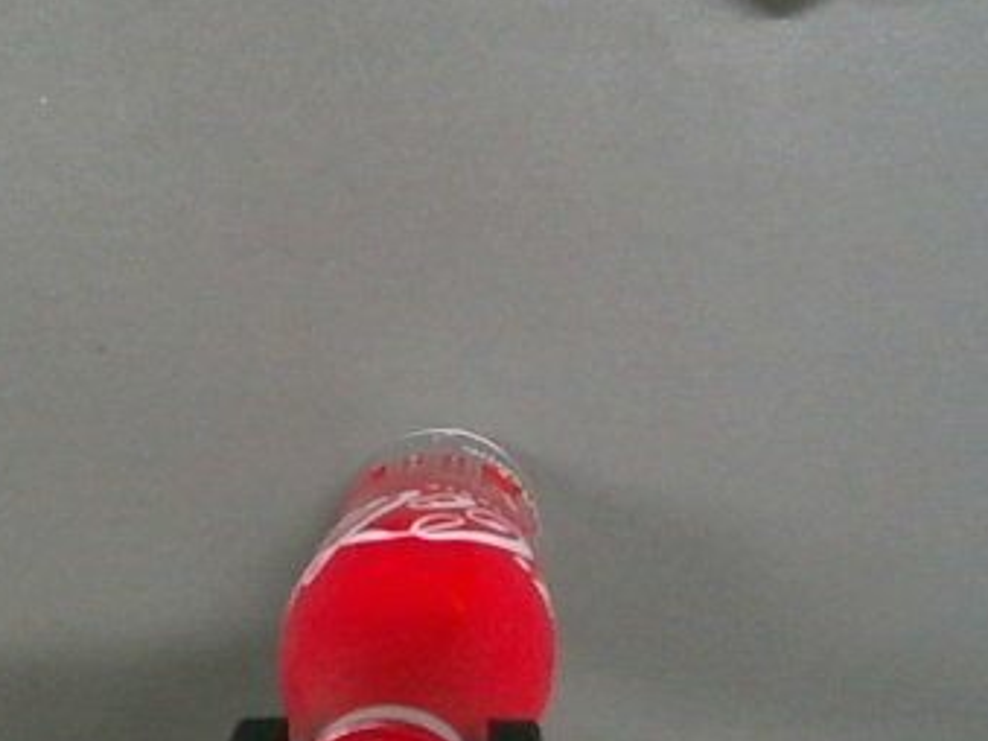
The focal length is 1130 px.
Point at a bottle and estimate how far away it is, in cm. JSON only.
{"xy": [418, 637], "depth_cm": 17.7}
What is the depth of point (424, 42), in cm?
29.8
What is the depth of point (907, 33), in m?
0.29
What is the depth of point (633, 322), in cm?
30.6
